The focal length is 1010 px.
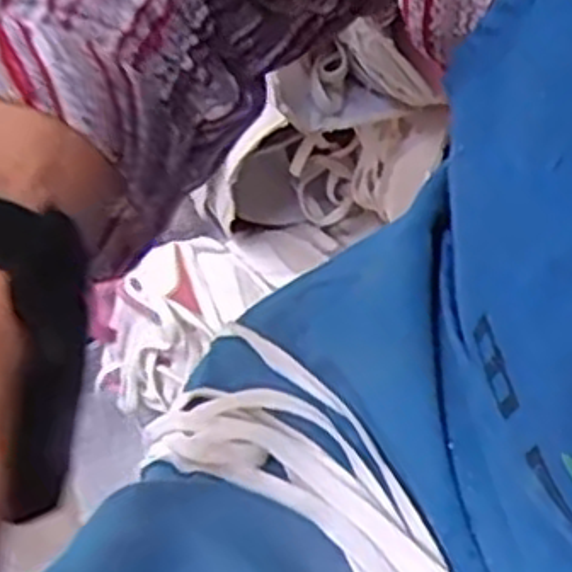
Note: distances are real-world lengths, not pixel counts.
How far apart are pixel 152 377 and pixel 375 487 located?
0.450m

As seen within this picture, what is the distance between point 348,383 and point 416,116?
337mm

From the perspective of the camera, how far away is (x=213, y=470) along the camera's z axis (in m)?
0.380

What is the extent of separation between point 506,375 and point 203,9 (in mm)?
155

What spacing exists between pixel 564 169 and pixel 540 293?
0.121ft

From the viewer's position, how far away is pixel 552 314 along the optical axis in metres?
0.256

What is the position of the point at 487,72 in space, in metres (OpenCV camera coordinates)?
(0.053, -0.056, 0.259)

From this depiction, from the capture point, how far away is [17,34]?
0.993 feet

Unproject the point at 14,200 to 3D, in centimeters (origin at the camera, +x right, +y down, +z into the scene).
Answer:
(-7.2, -2.3, 27.8)

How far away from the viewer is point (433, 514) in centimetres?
33.9

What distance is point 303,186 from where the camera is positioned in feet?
2.591

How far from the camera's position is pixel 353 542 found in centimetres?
33.3

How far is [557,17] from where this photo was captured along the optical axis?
0.225 metres

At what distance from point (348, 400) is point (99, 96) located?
150 millimetres

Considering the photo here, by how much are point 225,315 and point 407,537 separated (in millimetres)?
459

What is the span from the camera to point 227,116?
347 millimetres

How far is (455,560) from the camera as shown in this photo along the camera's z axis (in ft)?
1.079

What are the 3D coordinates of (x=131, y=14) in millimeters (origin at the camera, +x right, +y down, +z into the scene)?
(-47, -84, 315)
